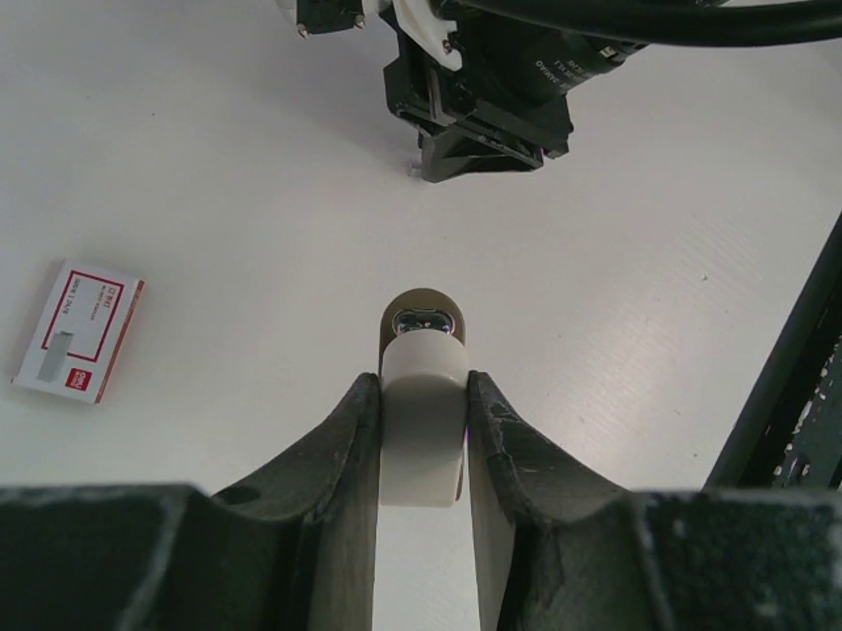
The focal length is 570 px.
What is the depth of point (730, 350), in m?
0.385
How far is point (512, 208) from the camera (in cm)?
36.6
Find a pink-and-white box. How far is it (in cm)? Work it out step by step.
Position in the image: (94, 296)
Opposite edges: (55, 393), (102, 268)
Span in pixels = sqrt((102 - 55)^2 + (393 - 268)^2) = 134 px
True span ≈ 6.8 cm
Depth = focal length * true span / span in pixels = 570 * 6.8 / 134 = 28.9 cm
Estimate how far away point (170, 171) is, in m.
0.323
